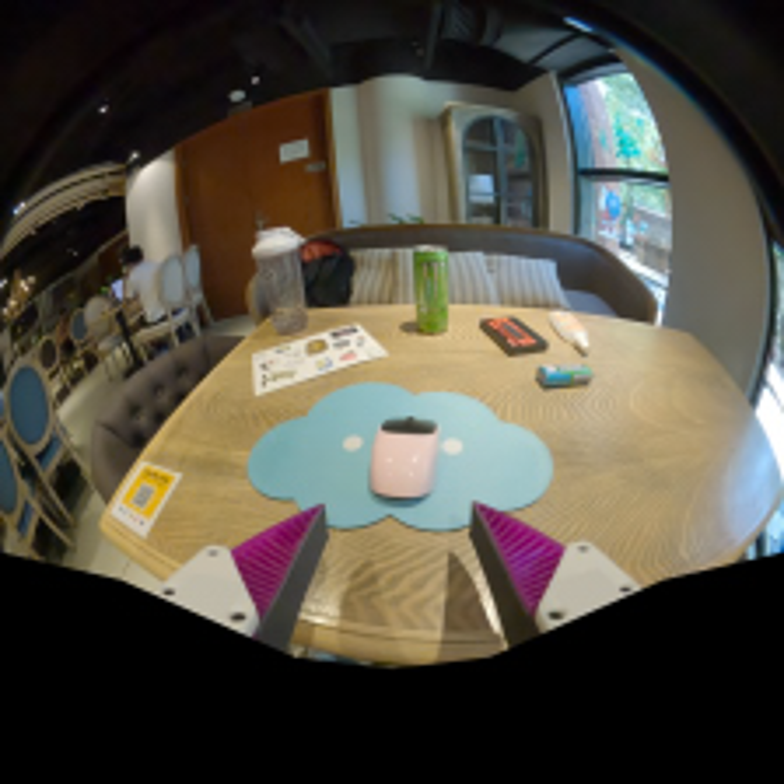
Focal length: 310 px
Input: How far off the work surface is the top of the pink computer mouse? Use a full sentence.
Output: The top of the pink computer mouse is 34 millimeters above the work surface.
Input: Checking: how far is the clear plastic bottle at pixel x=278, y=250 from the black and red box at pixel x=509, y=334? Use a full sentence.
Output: A straight line from the clear plastic bottle at pixel x=278, y=250 to the black and red box at pixel x=509, y=334 would be 429 millimeters long.
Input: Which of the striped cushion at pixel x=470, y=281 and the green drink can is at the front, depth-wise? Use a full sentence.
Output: In the comparison between the striped cushion at pixel x=470, y=281 and the green drink can, the closer to the camera is the green drink can.
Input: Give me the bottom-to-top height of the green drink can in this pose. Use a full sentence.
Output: The green drink can rises 146 millimeters from the work surface.
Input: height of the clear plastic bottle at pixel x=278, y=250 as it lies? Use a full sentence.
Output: In this pose, the height of the clear plastic bottle at pixel x=278, y=250 is 197 millimeters.
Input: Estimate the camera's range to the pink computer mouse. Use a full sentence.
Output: The photo places the pink computer mouse at a depth of 263 millimeters.
